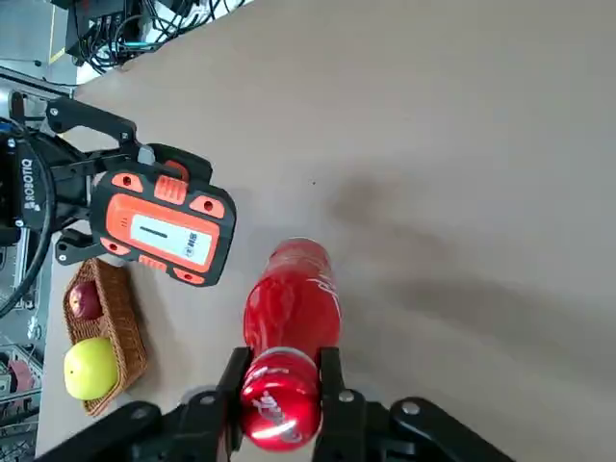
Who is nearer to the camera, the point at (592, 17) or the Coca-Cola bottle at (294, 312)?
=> The Coca-Cola bottle at (294, 312).
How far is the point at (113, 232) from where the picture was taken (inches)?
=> 10.4 in.
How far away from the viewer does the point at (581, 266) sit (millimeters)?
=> 301 mm.
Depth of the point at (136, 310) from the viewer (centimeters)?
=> 73.9 cm.
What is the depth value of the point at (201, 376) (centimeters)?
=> 59.7 cm.
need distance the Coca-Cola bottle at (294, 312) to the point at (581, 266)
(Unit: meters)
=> 0.267 m.
